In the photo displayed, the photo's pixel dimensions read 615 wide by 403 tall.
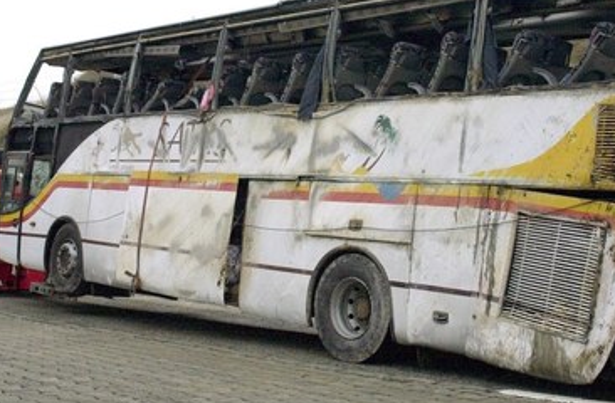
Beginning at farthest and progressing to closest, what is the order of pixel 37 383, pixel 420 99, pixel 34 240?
pixel 34 240, pixel 420 99, pixel 37 383

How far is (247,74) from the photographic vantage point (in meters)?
11.8

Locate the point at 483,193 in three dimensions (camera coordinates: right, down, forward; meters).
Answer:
(1.55, -0.07, 8.55)

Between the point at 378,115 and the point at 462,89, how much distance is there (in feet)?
3.15

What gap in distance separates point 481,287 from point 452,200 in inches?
34.5

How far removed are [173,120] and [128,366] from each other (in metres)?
4.15

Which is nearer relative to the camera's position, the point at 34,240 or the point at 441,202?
the point at 441,202

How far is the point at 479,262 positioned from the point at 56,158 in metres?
8.08

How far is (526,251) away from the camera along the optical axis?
8.09 metres

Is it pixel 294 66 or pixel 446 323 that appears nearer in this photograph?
pixel 446 323

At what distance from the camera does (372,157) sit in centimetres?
962

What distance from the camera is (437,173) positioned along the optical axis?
8988 mm

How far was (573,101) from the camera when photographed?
791 centimetres

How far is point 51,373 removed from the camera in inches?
328

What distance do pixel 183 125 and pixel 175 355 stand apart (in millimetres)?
3220

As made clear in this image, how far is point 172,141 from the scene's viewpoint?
12.2m

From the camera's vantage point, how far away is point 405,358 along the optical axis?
10137 millimetres

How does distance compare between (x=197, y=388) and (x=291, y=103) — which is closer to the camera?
(x=197, y=388)

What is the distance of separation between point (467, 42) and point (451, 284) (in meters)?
2.32

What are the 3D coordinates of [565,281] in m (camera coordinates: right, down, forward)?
(2.06, 0.64, 7.73)

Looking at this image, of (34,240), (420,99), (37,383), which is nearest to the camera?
(37,383)

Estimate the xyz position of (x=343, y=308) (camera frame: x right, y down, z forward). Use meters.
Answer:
(0.37, 1.08, 9.89)

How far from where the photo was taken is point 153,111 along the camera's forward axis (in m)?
12.7
